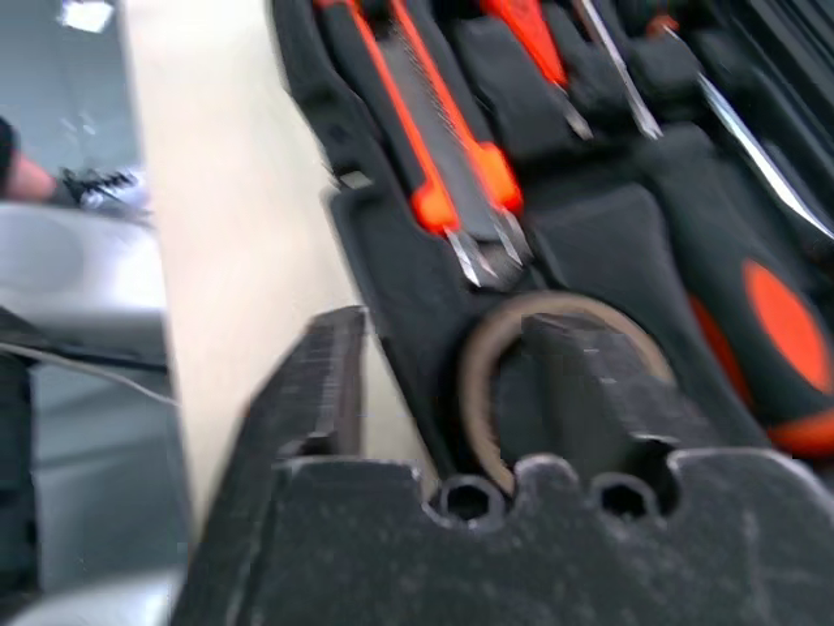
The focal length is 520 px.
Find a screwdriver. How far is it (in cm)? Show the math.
Pixel: (769, 335)
Opposite edges: (692, 299), (772, 253)
Size in pixels = sqrt((772 - 692)**2 + (299 - 253)**2) = 92 px
Real size ~ 2.3 cm
Distance from the camera = focal length * real size / size in pixels = 520 * 2.3 / 92 = 13.0 cm
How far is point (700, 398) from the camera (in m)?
0.120
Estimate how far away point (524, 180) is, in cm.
15.8
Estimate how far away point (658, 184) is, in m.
0.140
